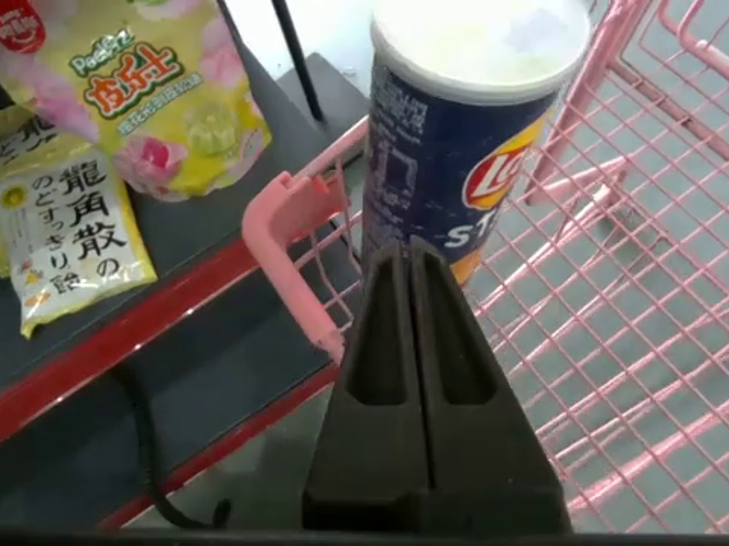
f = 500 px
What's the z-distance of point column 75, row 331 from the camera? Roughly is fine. 47cm
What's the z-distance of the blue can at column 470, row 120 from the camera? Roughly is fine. 16cm
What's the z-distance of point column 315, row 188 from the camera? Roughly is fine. 26cm
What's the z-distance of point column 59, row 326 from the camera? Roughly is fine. 47cm
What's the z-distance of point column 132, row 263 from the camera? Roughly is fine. 47cm
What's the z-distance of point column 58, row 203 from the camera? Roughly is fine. 49cm
